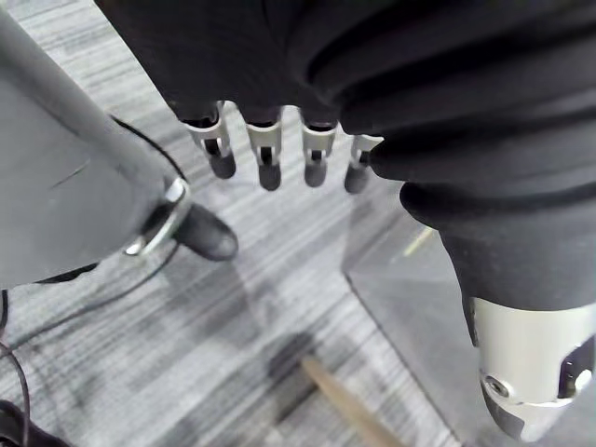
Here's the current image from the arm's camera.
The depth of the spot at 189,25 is 0.065 m.
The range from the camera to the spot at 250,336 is 0.495 m.
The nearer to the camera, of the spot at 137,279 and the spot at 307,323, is the spot at 137,279.
